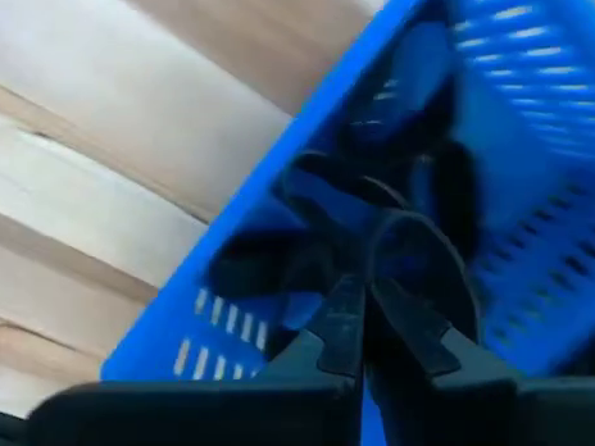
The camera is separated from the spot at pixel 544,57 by 106 mm.
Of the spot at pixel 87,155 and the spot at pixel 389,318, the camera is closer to the spot at pixel 389,318.
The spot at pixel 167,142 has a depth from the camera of 148 mm.
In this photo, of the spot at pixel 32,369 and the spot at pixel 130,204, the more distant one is the spot at pixel 32,369.
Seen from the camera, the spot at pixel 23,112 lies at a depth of 141 mm.
